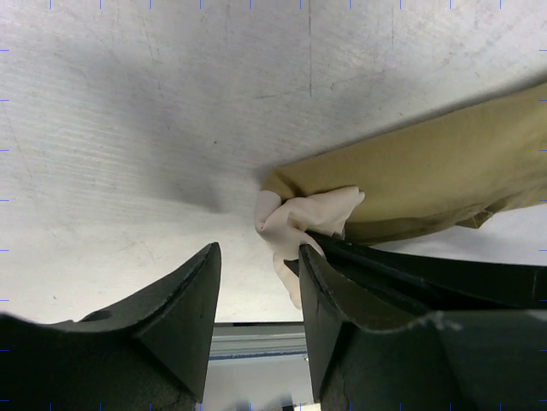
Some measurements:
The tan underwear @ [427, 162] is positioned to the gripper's right.
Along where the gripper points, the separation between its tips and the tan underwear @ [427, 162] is 3.0 centimetres.
